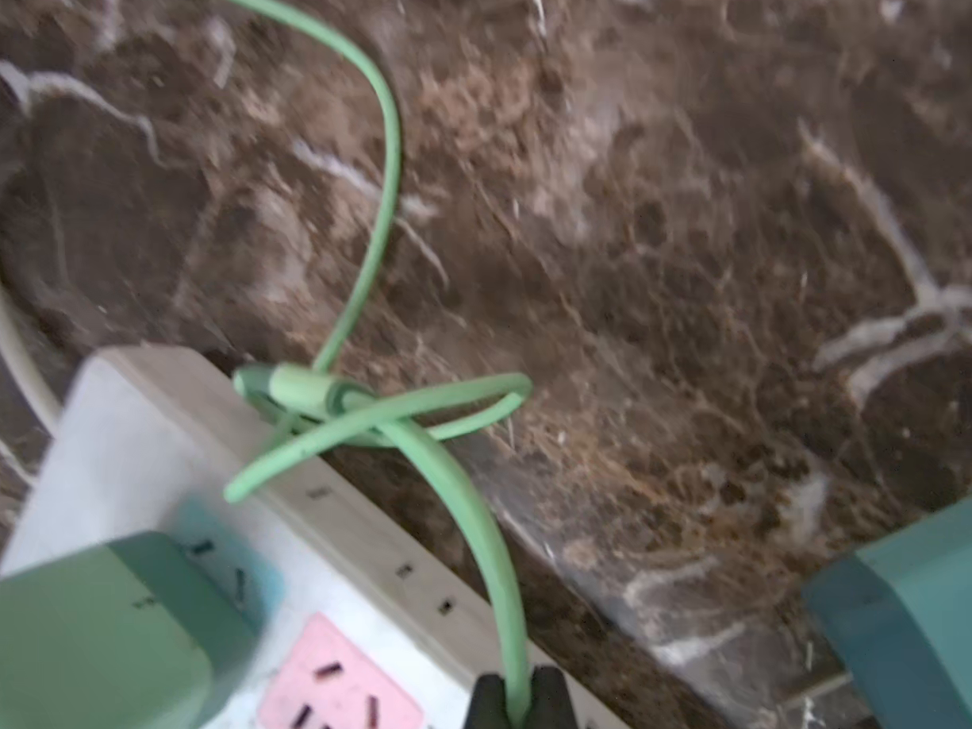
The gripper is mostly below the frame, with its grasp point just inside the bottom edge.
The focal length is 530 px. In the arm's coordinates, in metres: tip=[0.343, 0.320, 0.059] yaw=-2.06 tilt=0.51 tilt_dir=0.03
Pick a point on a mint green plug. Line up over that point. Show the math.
Mint green plug: pixel (47, 684)
Going straight down, the gripper lands at: (568, 605)
Offset right in the image ≈ -0.078 m
Offset up in the image ≈ 0.005 m, after correcting for the viewing angle (in raw pixels, the point is below the landing spot)
Image right, in the arm's axes = (cos(yaw), sin(yaw)) = (cos(-2.06), sin(-2.06)) = (-0.470, -0.883)
Image up, in the arm's axes = (-sin(yaw), cos(yaw)) = (0.883, -0.470)
Move = offset right × image right + offset up × image up = -0.078 × (-0.470, -0.883) + 0.005 × (0.883, -0.470) = (0.041, 0.067) m
Target = tip + move = (0.343, 0.320) + (0.041, 0.067) = (0.384, 0.387) m
Length of the move = √(0.041² + 0.067²) = 0.079 m
Lined up before moving (within 0.02 m)? 0.079 ≥ 0.02, so no
